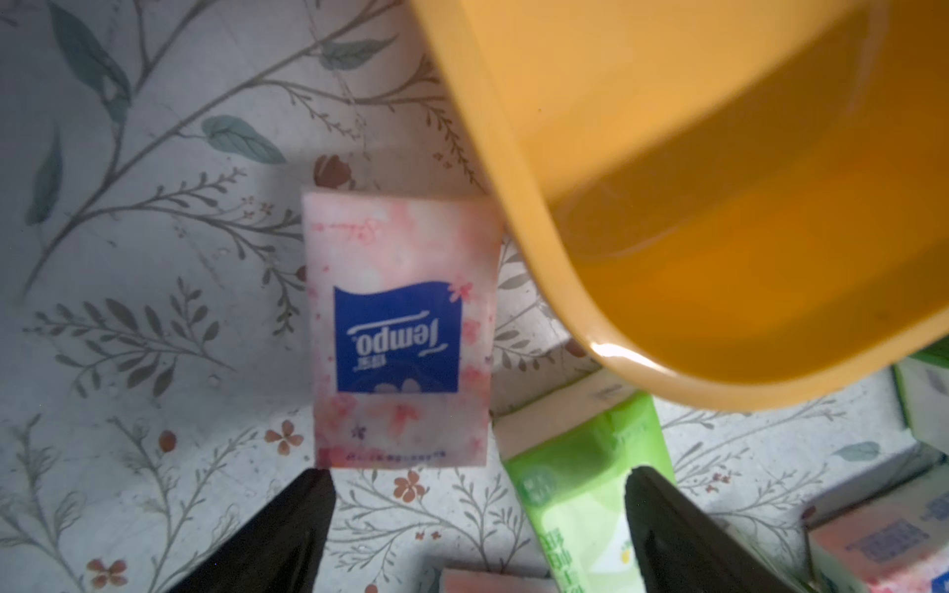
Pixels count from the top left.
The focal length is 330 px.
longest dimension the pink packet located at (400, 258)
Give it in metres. Around 0.070 metres long.
